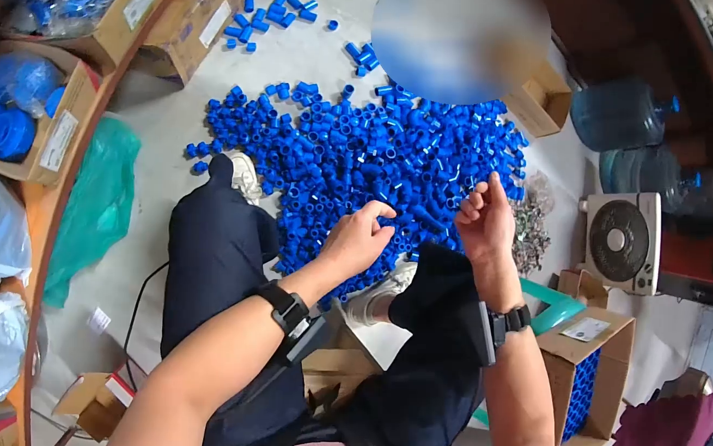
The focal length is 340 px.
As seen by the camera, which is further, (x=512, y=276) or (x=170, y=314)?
(x=512, y=276)

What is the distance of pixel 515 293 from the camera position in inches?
13.81

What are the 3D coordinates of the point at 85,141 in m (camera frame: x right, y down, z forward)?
(-0.446, -0.158, 0.417)

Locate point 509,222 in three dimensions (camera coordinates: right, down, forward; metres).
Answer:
(0.189, -0.005, 0.382)

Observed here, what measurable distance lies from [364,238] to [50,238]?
1.703ft

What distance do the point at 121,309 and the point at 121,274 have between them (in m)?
0.099

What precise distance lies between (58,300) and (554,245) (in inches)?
60.70

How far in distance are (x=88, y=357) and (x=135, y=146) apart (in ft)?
1.953

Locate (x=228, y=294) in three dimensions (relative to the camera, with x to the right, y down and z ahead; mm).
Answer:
(-134, 74, 328)

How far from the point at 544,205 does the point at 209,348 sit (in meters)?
1.136

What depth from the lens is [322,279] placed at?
0.357 metres

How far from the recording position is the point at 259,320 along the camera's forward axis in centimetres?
30.2

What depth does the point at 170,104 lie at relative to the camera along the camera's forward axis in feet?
2.419

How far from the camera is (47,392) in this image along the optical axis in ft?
1.890

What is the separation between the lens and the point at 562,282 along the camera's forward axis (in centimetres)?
105.3

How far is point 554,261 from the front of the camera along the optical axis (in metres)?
1.090

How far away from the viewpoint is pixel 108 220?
0.670 m

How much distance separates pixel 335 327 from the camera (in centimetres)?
84.9

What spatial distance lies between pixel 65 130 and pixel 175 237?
0.969ft
